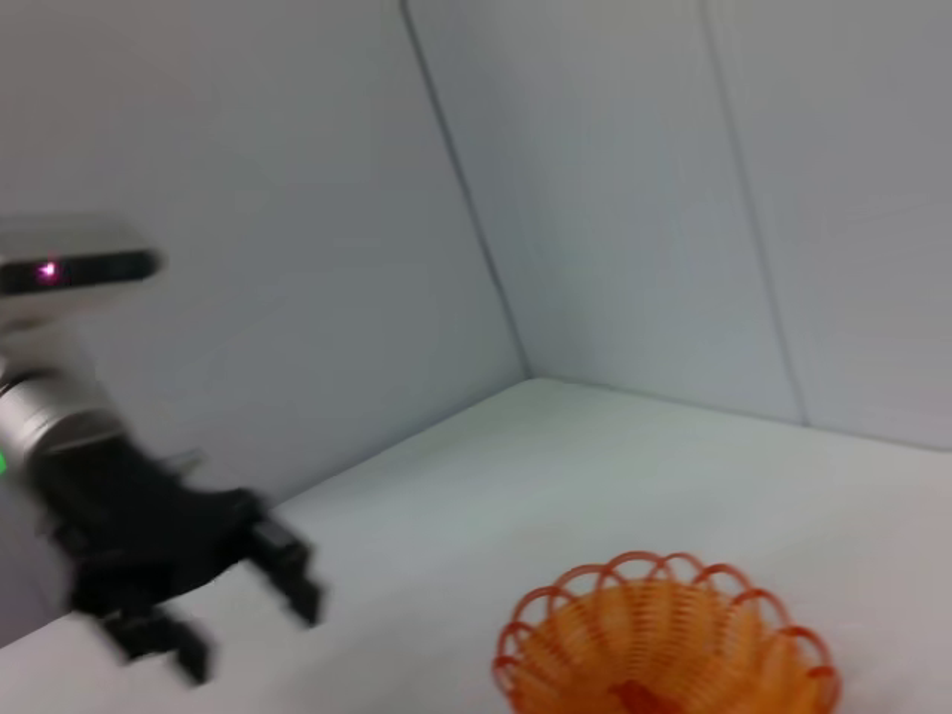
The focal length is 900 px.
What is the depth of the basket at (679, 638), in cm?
45.0
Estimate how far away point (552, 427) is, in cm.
84.1
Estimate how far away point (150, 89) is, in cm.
81.8
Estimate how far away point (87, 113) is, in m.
0.799
